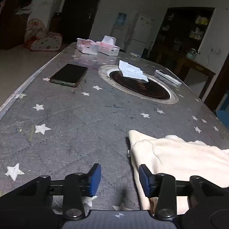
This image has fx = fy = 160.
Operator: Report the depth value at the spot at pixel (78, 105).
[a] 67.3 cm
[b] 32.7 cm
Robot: [b]
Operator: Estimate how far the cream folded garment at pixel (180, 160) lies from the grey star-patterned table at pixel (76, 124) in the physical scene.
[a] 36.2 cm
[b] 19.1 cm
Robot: [b]
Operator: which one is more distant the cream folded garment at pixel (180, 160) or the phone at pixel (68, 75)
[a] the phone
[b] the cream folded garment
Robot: [a]
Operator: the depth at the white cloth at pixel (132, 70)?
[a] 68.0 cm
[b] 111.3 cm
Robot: [a]
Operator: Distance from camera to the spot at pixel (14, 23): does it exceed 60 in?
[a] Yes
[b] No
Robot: [a]
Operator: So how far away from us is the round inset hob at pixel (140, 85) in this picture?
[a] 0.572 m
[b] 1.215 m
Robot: [a]
